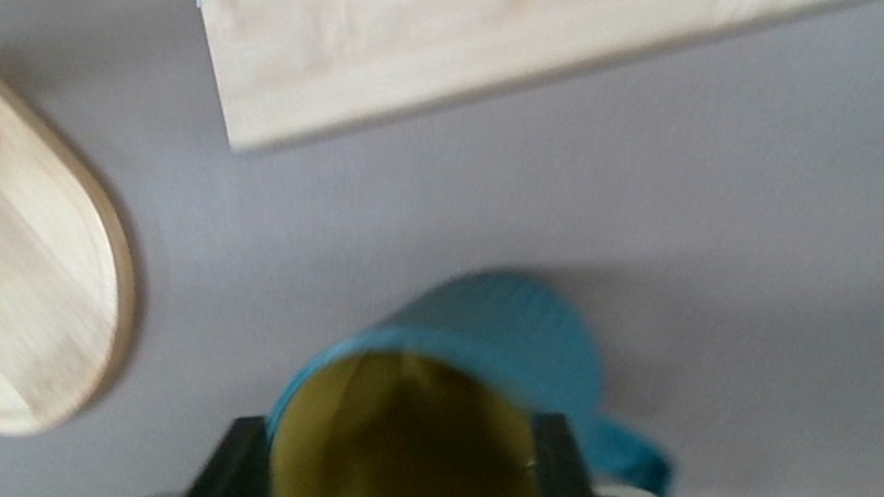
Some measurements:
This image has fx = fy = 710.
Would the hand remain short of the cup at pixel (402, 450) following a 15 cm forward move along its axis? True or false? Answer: False.
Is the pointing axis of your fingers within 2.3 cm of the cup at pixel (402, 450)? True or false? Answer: False.
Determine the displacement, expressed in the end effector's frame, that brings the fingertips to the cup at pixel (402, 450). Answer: Left 0.3 cm, then down 3.6 cm, then forward 6.8 cm.
